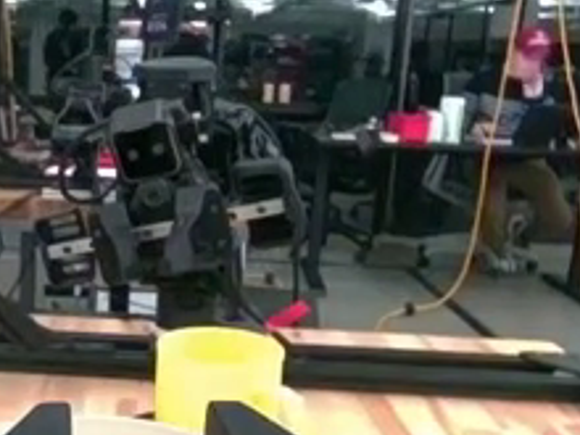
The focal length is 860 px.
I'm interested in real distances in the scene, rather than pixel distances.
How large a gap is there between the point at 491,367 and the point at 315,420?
0.680ft

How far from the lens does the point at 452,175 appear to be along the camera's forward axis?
4.248 m

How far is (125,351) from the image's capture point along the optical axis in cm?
77.6

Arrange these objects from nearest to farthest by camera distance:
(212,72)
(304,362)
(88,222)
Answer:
(88,222), (212,72), (304,362)

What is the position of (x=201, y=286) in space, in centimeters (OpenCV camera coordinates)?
(-7.7, 5.9, 74.8)

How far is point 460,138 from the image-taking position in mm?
4072

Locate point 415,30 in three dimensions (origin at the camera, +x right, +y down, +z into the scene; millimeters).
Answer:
(552, -872, 4423)

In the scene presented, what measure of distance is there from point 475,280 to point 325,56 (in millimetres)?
1280

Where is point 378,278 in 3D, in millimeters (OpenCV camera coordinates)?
(388, 290, 4238)

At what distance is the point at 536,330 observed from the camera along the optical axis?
146.09 inches

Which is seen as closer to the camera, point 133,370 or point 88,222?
point 88,222

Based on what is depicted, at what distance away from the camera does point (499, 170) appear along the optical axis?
14.103 feet

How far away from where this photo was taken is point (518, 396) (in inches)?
32.11

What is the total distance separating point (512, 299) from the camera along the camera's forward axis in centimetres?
414.5

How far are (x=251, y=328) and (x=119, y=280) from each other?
21.1cm

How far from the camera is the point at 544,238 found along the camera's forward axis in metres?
4.360

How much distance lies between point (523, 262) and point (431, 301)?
74.8 cm

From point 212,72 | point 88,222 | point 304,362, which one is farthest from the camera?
point 304,362

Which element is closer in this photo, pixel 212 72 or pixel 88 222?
pixel 88 222

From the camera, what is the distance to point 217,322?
0.750 meters

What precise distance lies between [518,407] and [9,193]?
118.8cm

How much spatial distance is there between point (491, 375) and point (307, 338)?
16.4 cm
